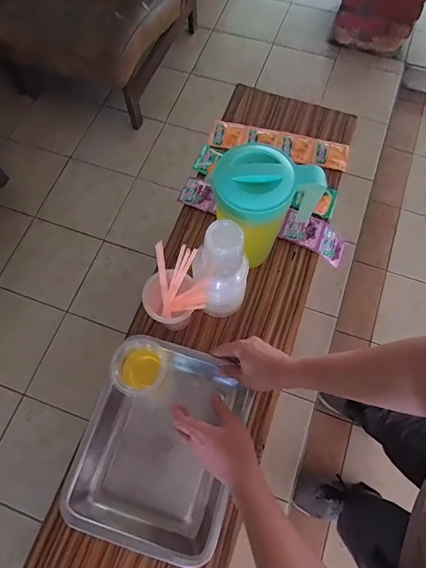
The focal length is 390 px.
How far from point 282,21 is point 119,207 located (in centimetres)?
124.6

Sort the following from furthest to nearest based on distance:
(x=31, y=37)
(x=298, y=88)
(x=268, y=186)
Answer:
(x=298, y=88)
(x=31, y=37)
(x=268, y=186)

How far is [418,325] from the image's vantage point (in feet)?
4.92

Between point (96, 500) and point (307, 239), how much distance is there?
23.42 inches

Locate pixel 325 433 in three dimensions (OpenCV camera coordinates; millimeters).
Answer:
(363, 484, 1263)

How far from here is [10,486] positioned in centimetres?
115.6

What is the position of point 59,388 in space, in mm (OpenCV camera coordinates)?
(-505, 346, 1289)

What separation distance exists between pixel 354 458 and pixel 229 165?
1.07m

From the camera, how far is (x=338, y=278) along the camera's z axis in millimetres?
1374

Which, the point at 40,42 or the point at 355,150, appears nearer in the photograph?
the point at 40,42

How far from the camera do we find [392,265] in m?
1.50

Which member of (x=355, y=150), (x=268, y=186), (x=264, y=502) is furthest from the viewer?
(x=355, y=150)

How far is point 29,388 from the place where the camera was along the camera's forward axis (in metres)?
1.28

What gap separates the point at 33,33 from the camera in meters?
1.33

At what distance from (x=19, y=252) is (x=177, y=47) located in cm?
121.1

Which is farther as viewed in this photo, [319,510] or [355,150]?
[355,150]

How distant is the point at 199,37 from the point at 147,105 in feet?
1.30

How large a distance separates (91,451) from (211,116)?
150.2cm

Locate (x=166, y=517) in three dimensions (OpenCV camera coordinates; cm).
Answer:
(-7.3, 36.8, 61.6)

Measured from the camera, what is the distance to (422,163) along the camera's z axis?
1.69 meters

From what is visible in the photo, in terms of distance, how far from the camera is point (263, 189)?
1.850 ft

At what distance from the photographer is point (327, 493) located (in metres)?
1.18
